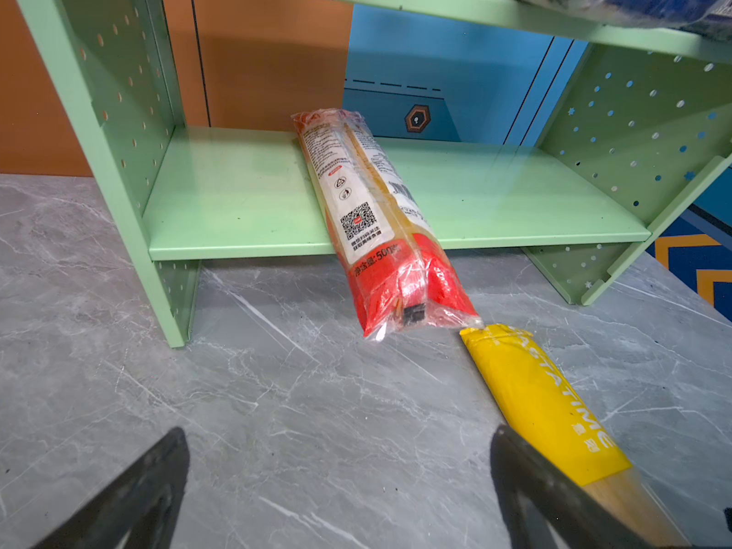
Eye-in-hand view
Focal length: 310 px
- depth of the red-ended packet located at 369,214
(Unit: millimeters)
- 215 mm.
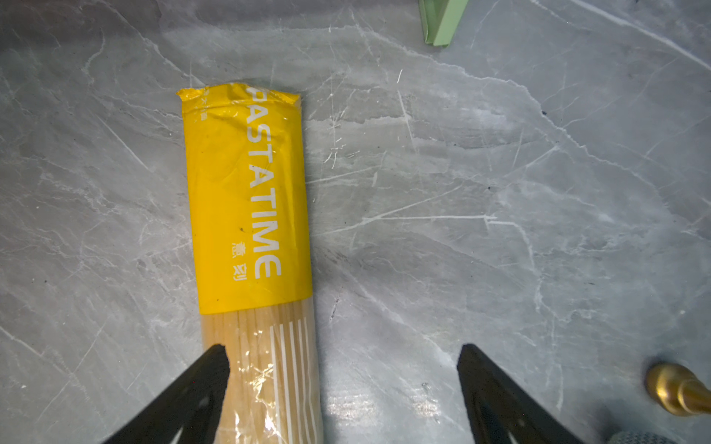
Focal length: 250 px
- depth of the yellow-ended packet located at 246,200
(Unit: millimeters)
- 156 mm.
